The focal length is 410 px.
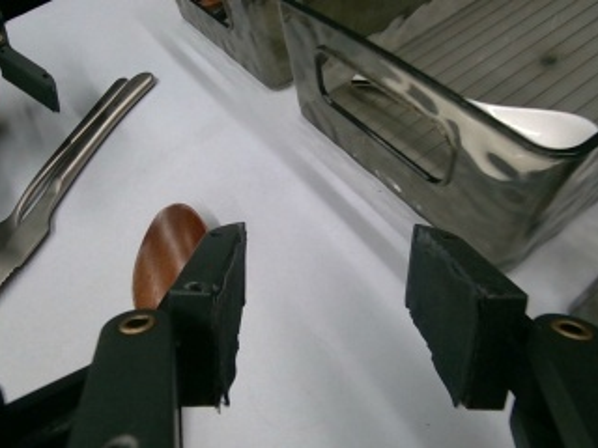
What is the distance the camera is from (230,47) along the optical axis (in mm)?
283

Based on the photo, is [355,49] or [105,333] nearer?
[105,333]

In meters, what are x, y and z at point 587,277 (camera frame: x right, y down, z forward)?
(0.117, 0.022, 0.167)

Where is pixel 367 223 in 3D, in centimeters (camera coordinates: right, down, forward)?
(3.3, 0.0, 19.9)

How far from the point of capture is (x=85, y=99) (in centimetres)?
30.4

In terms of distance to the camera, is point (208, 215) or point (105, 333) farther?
point (208, 215)

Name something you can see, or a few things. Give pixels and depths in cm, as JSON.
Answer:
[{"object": "spoon bowl", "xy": [169, 247], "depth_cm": 18.6}]

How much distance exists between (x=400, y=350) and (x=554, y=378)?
0.110 m

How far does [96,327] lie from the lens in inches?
7.63

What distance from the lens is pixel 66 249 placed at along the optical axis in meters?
0.226

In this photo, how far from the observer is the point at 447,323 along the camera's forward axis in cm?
8.1

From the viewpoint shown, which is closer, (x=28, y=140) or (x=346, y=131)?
(x=346, y=131)

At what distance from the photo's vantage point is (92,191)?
0.813ft

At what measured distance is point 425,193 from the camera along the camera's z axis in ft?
0.589

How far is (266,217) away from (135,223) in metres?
0.077

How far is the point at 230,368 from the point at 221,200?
154mm

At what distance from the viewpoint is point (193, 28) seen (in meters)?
0.331

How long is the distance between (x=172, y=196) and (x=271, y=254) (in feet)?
0.246
